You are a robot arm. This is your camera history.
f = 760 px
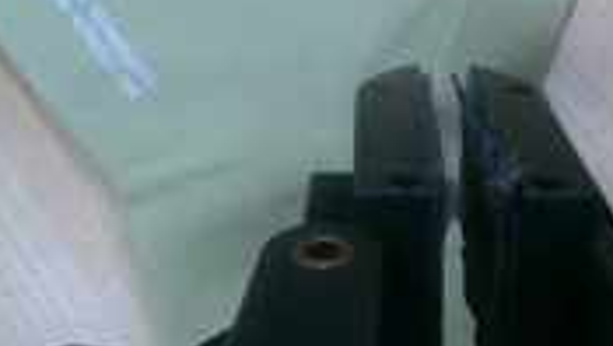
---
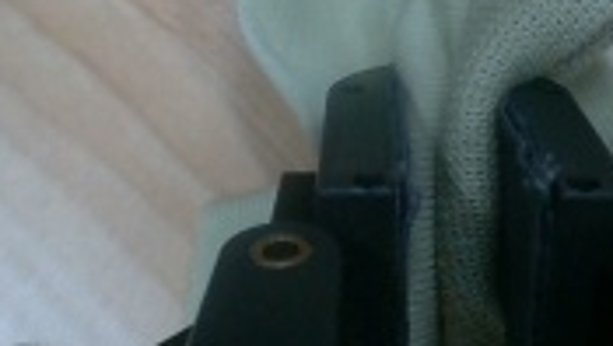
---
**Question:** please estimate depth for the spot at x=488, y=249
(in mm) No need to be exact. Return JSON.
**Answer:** {"value_mm": 86}

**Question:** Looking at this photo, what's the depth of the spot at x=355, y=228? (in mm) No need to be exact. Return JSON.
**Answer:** {"value_mm": 73}

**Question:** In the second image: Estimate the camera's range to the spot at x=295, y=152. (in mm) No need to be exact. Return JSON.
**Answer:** {"value_mm": 123}

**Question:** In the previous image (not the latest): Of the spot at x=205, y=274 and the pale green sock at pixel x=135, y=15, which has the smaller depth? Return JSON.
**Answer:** {"value": "spot at x=205, y=274"}

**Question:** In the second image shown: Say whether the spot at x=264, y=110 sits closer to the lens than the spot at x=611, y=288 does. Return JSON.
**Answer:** {"value": false}

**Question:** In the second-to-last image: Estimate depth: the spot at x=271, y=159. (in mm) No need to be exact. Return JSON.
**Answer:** {"value_mm": 141}

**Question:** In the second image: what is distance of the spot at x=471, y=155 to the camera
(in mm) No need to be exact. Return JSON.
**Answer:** {"value_mm": 87}

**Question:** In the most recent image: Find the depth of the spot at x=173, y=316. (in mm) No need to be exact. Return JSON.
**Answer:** {"value_mm": 117}

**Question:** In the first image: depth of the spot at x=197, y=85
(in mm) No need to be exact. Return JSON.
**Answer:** {"value_mm": 154}

